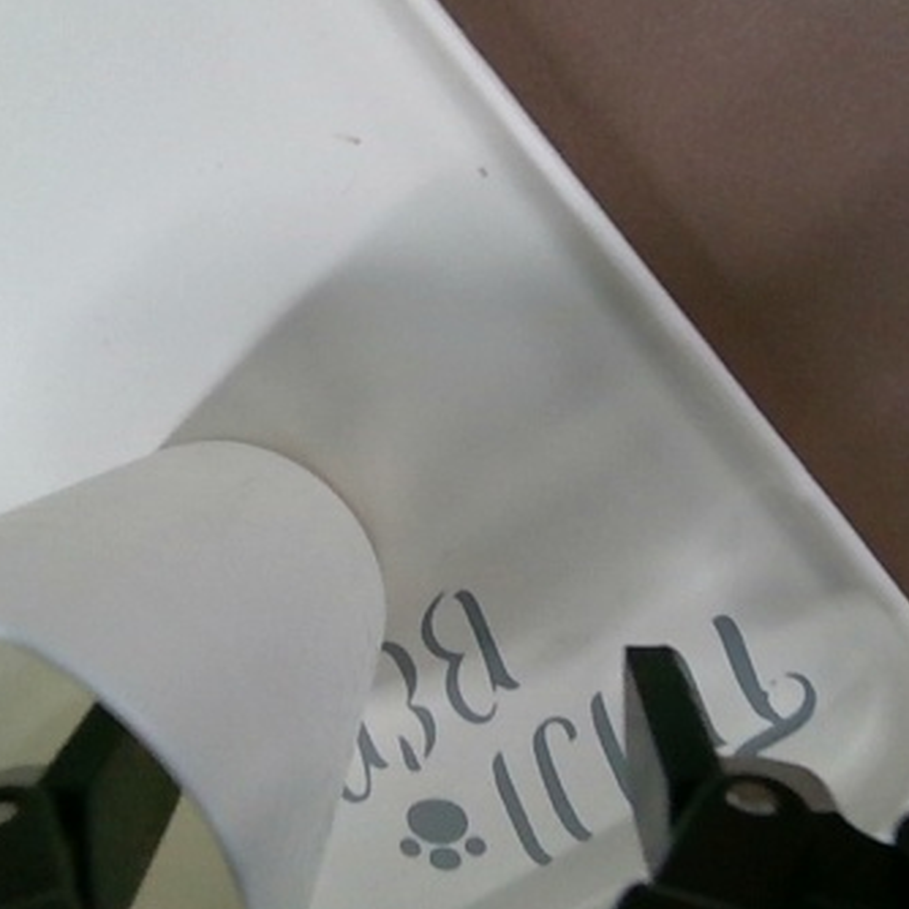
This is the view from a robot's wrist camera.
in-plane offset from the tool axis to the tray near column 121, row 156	4.9 centimetres left, 8.3 centimetres up
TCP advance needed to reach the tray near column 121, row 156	2.9 centimetres
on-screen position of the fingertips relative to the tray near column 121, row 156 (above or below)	below
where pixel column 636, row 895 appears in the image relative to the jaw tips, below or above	below
